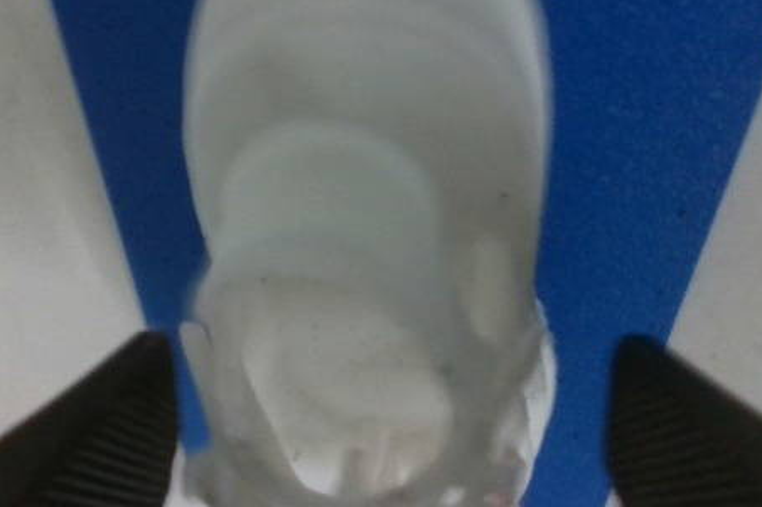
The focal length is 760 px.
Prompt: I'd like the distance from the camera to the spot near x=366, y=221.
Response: It's roughly 5.2 inches from the lens.

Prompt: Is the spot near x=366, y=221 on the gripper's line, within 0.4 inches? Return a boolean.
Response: false

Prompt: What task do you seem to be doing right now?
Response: I seem to be lining up my gripper to pick up a pale, rounded object.

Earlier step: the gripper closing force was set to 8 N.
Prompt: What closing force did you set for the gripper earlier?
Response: The gripper closing force was set to 8 N.

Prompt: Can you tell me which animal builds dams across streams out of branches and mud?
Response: The beaver

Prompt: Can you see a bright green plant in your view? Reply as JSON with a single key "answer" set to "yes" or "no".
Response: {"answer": "no"}

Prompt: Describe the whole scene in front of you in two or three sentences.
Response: A blurry, whitish object with a rounded top end and a hollow-looking lower part fills the middle of the view. It is in front of a blue area with pale surfaces on the left and right. Two dark, ridged gripper fingers show at the lower corners.

